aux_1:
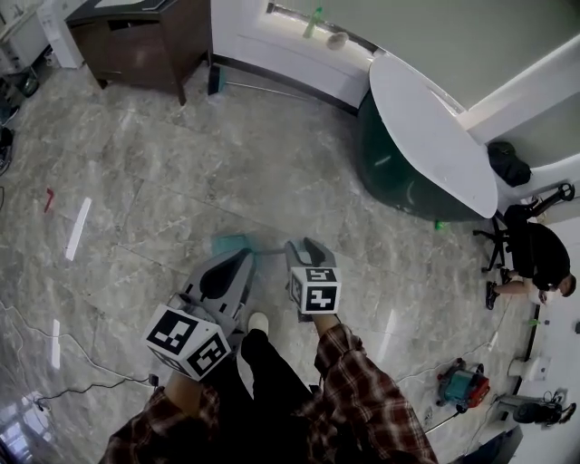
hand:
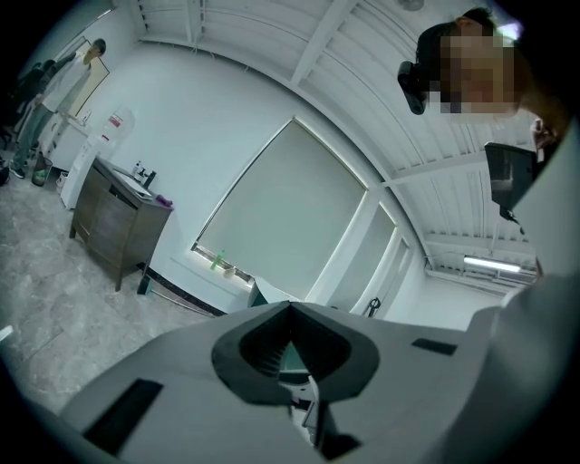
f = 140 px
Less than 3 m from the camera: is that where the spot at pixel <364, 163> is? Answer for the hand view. yes
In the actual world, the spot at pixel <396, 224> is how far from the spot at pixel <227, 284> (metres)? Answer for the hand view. The spot at pixel <227, 284> lies at a distance from the spot at pixel <396, 224> of about 3.05 m.
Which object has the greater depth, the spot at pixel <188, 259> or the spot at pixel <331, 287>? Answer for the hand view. Out of the spot at pixel <188, 259> and the spot at pixel <331, 287>, the one further from the camera is the spot at pixel <331, 287>.
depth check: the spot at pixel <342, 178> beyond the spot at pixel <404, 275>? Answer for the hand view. no
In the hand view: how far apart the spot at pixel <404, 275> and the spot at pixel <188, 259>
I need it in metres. A straight line from the spot at pixel <404, 275> to the spot at pixel <188, 259> would be 3.77 m long.
